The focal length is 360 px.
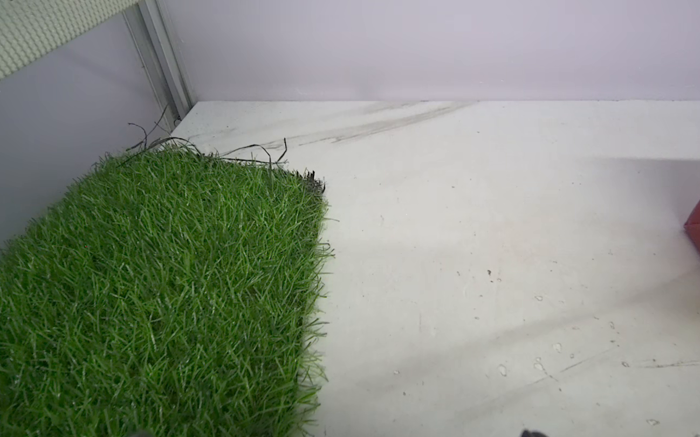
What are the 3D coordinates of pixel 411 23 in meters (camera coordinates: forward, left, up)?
(0.388, -0.062, 0.184)

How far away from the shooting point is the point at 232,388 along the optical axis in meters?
0.17

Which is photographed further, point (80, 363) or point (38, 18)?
point (80, 363)

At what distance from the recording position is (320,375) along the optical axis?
7.35 inches

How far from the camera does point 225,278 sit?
0.21 m

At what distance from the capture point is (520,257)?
0.774ft

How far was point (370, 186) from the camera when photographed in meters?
0.30

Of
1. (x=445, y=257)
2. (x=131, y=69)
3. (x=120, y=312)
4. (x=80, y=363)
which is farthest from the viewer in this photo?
(x=131, y=69)

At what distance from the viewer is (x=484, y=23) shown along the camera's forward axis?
1.242 feet

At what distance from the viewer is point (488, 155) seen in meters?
0.32

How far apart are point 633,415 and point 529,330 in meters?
0.05

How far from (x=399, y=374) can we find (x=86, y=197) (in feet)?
0.83

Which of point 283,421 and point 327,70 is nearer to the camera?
point 283,421

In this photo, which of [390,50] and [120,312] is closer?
[120,312]

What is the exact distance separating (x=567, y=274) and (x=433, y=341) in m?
0.10

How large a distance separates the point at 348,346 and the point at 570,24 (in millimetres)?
366

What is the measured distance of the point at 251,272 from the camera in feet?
0.71

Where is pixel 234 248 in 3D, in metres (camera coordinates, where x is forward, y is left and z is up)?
(0.230, 0.074, -0.018)

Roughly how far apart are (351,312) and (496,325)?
0.270 ft

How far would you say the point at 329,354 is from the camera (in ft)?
0.64

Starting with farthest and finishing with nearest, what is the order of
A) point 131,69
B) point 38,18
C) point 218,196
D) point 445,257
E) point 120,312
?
1. point 131,69
2. point 218,196
3. point 445,257
4. point 120,312
5. point 38,18

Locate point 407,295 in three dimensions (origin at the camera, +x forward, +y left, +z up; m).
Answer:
(0.220, -0.035, -0.044)

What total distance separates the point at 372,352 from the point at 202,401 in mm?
88
